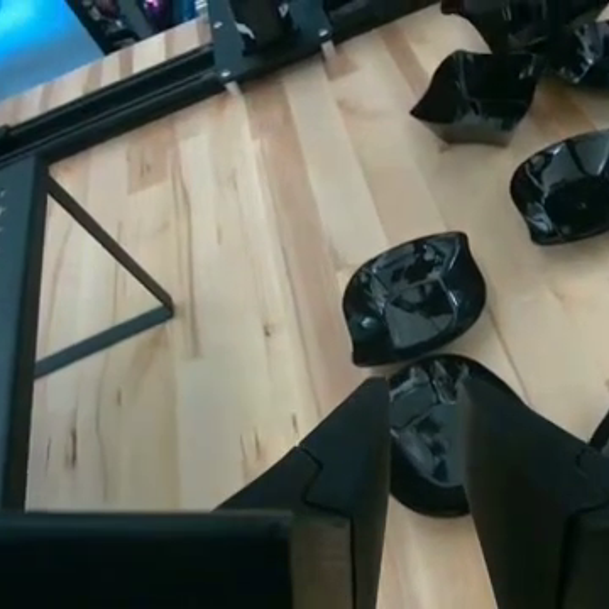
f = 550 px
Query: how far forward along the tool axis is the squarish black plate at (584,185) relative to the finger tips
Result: 27.3 cm
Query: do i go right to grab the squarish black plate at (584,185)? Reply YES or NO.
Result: YES
